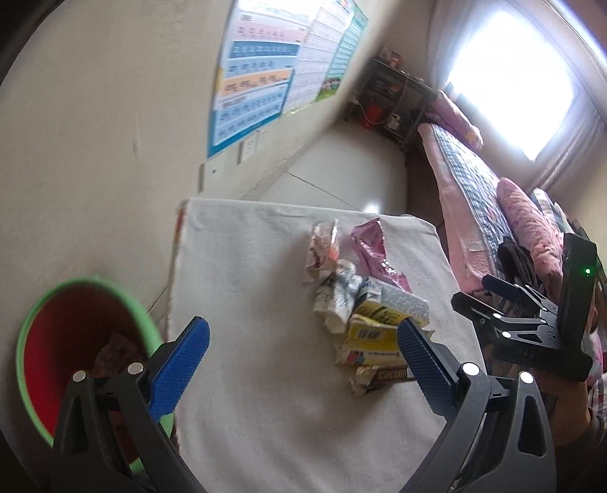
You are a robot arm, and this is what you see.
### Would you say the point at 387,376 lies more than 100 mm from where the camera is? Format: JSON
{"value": true}

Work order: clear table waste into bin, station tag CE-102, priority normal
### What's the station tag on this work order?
CE-102

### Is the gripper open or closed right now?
The gripper is open.

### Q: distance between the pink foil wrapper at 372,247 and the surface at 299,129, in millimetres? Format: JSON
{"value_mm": 921}

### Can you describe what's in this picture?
A gripper with blue pads is over a table with a pale cloth and a small pile of wrappers and boxes, with a green-rimmed bin on the left and a bed by a bright window in the background.

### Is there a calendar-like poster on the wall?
Yes, there is.

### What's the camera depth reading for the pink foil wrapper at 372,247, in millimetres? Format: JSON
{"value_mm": 363}

